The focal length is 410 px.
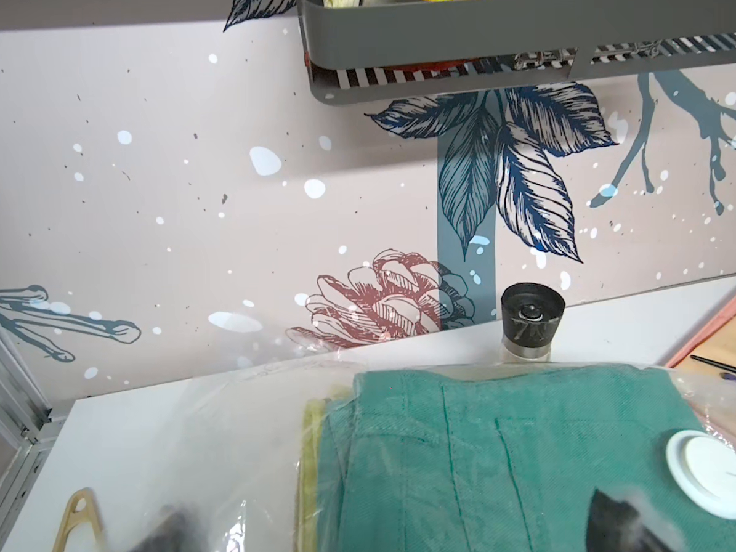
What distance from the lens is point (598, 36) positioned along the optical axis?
0.950ft

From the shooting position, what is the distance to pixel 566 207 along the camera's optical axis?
56.9 centimetres

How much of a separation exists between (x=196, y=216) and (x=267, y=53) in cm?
18.4

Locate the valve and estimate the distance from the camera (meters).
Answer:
[711,473], 0.247 meters

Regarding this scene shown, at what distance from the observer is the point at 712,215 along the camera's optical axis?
2.014 feet

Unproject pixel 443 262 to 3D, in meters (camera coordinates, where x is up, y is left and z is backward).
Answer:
(0.017, -0.108, -0.576)

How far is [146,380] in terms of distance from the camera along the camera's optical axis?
0.578 m

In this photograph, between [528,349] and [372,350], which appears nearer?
[528,349]

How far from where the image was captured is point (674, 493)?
246 millimetres

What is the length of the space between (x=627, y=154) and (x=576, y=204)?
0.087 metres

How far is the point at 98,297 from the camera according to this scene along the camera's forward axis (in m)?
0.516

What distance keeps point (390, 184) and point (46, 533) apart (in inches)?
19.03

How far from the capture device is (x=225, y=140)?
45.8cm

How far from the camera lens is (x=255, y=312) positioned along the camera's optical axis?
1.838ft

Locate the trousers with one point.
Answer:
(478, 454)

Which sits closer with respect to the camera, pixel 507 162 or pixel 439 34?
pixel 439 34

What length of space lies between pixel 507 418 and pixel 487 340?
283 mm

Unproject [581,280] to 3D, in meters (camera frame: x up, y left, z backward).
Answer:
(-0.007, -0.334, -0.625)

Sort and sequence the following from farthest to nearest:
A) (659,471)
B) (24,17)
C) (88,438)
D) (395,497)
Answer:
(88,438), (24,17), (659,471), (395,497)
